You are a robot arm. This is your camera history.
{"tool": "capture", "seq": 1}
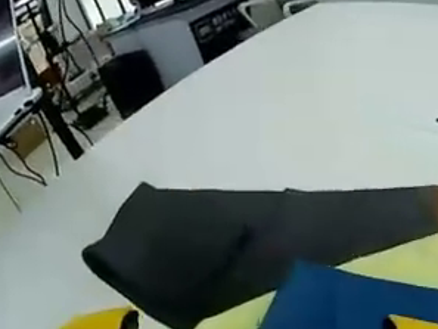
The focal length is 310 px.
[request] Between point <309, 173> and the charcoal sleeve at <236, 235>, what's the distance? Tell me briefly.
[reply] About 9.0 centimetres apart.
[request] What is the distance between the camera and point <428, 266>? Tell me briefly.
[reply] About 16.1 centimetres from the camera.
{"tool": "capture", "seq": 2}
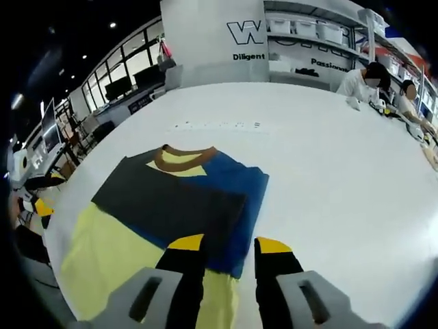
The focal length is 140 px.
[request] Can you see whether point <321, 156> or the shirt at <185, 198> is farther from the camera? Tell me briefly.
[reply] Probably point <321, 156>.
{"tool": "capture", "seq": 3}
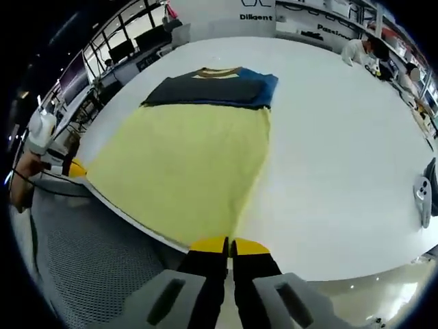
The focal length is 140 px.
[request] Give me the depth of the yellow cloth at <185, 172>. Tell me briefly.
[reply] Estimated at 19.5 centimetres.
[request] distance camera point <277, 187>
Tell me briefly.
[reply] Roughly 17.2 centimetres from the viewpoint.
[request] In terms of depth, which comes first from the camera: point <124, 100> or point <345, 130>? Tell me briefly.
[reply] Going with point <345, 130>.
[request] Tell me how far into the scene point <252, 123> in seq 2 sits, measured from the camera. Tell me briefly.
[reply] 34.4 centimetres or so.
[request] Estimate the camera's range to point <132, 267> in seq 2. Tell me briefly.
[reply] Approximately 13.0 centimetres.
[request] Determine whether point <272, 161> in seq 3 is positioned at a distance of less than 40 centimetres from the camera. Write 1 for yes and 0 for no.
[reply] 1
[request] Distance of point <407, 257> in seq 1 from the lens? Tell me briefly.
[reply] The depth is 17.3 centimetres.
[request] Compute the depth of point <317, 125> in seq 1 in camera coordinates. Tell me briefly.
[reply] 33.3 centimetres from the camera.
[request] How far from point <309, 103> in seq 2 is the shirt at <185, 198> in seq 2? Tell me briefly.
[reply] Roughly 53.6 centimetres in a straight line.
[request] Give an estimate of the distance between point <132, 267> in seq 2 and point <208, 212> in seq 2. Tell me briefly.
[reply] Approximately 13.6 centimetres.
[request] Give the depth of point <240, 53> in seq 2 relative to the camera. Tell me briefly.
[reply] 176.8 centimetres from the camera.
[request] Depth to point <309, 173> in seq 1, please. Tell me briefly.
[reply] 27.7 centimetres or so.
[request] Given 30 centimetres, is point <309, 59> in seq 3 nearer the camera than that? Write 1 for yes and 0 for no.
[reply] 0
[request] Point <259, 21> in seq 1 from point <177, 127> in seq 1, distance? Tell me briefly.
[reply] Roughly 185.6 centimetres in a straight line.
